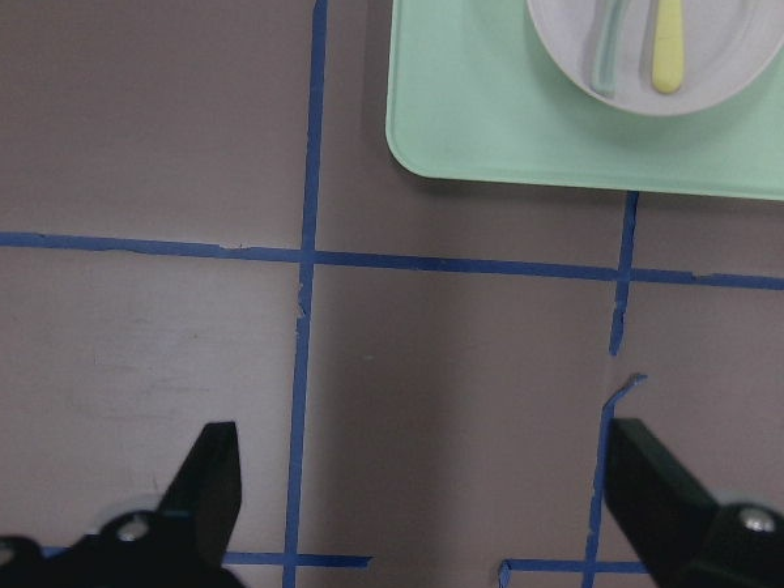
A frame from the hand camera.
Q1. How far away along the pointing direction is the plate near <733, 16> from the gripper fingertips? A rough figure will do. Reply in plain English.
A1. The forward distance from the fingertips along the tool axis to the plate near <733, 16> is 0.33 metres.

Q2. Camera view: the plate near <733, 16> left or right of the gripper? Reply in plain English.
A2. To center on the plate near <733, 16>, the arm must translate right.

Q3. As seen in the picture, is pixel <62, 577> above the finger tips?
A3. No.

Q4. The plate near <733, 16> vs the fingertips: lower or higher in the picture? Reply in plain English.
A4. In the picture, the plate near <733, 16> appears higher than the fingertips.

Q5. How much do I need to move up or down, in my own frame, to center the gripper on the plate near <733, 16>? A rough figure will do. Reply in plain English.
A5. To bring the jaws onto the plate near <733, 16> vertically in the wrist view, the gripper should travel 0.17 metres up.

